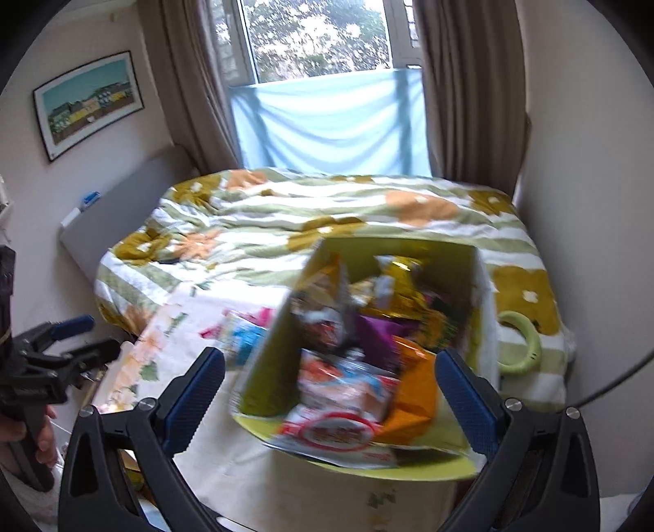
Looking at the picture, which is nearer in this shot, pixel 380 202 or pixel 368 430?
pixel 368 430

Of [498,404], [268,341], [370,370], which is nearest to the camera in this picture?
[498,404]

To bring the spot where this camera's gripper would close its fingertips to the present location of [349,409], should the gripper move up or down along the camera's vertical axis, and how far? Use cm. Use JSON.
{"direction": "down", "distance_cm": 6.5}

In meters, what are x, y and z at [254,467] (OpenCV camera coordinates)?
(-0.097, 0.254, 0.256)

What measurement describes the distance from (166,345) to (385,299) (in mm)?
446

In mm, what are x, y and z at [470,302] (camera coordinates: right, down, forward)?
(208, 35, 321)

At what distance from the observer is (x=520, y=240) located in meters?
0.678

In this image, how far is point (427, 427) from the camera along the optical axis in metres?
0.159

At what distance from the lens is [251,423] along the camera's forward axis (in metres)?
0.203

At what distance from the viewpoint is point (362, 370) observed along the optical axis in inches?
8.48

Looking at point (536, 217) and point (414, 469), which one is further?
point (536, 217)

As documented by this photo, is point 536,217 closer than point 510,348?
No

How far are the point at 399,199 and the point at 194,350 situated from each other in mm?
845

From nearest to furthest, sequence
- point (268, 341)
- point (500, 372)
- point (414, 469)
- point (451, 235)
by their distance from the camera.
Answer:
point (414, 469) < point (268, 341) < point (500, 372) < point (451, 235)

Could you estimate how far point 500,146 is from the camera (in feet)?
3.017

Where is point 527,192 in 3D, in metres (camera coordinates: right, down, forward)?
(0.983, -0.425, 0.881)

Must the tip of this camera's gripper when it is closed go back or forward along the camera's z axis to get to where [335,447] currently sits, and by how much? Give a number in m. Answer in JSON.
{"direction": "forward", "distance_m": 0.034}

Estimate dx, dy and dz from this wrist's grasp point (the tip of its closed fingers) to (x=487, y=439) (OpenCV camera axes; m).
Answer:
(0.052, 0.017, -0.072)

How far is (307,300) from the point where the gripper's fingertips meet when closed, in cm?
16.4

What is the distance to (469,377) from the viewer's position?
8.0 cm

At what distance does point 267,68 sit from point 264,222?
3.440 ft

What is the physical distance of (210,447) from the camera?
0.927 ft

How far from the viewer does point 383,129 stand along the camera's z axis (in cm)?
121.7

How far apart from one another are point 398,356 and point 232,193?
1.223 metres

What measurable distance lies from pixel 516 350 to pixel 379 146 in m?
1.269

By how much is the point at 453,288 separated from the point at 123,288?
1151 millimetres

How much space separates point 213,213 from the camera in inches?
45.14
